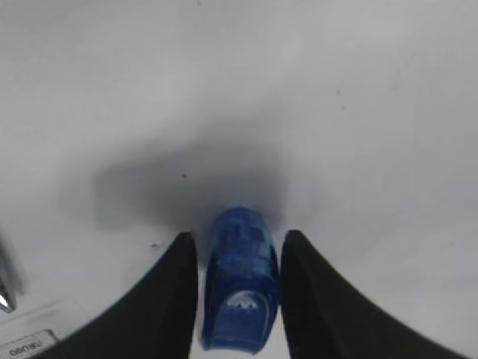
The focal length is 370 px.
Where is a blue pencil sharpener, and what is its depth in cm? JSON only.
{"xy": [240, 277], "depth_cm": 9.5}
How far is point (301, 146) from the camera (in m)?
0.118
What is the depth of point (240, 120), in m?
0.113
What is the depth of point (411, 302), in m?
0.147
